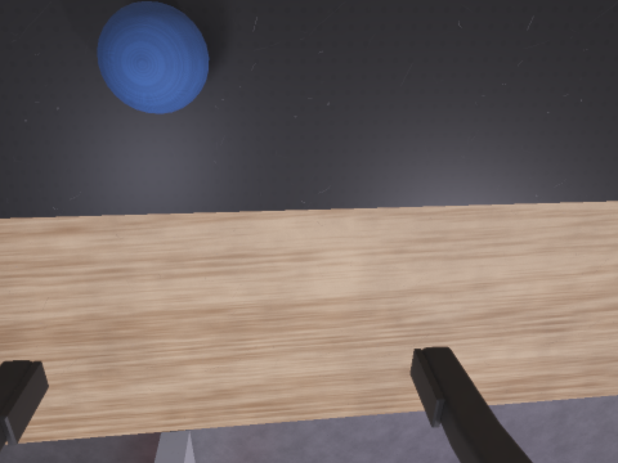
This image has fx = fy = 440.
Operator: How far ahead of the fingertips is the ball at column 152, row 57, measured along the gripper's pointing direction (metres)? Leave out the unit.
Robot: 0.159
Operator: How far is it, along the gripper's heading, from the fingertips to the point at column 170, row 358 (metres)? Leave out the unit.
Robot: 0.218
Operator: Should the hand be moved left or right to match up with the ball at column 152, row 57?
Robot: left
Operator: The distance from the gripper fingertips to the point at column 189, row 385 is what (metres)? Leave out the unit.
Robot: 0.326
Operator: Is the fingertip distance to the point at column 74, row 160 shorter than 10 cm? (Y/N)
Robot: N
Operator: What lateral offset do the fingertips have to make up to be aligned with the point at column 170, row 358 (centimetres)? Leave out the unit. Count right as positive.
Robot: -8.0
